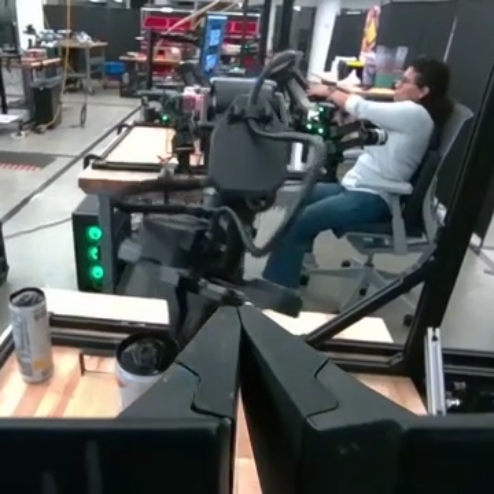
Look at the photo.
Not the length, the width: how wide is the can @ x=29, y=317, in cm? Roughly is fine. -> 6 centimetres
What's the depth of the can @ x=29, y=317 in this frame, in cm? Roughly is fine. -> 68 centimetres
